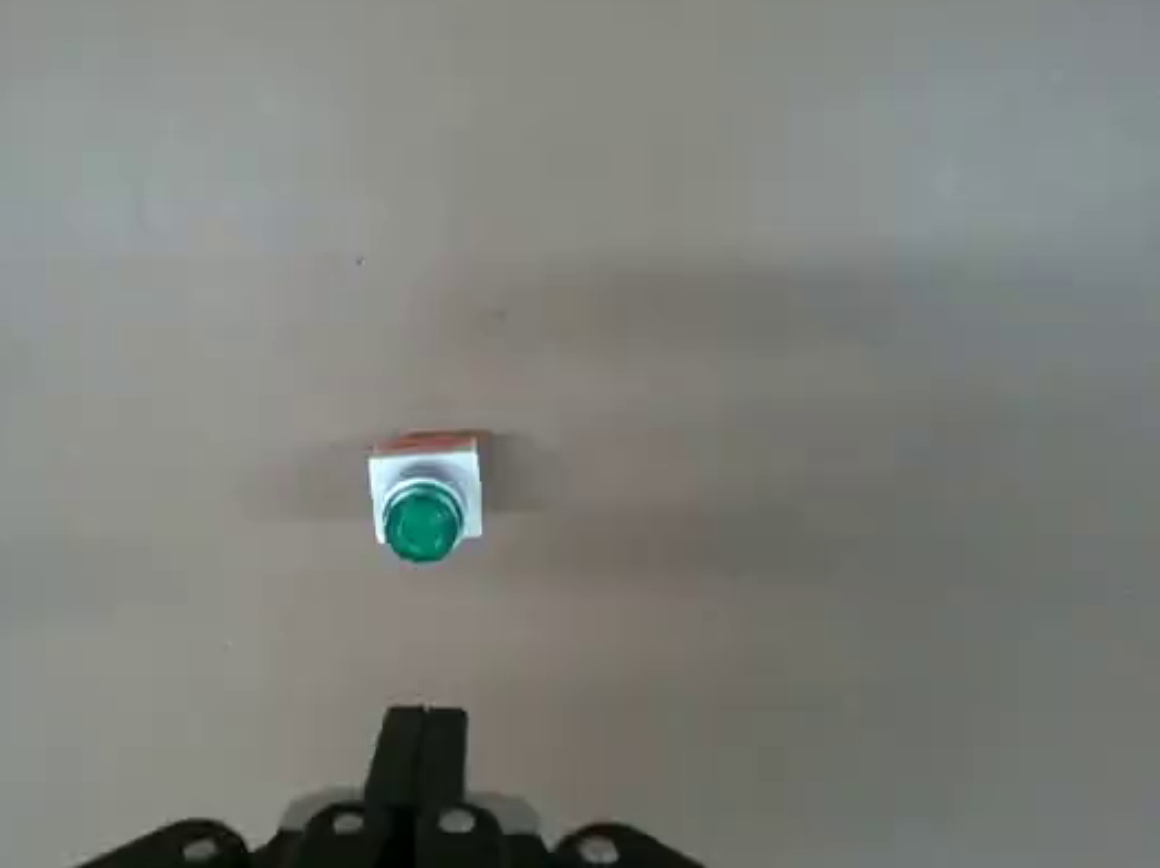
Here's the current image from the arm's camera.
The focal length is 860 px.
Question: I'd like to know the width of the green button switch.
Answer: 24 mm

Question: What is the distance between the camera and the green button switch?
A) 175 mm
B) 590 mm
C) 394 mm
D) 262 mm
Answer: D) 262 mm

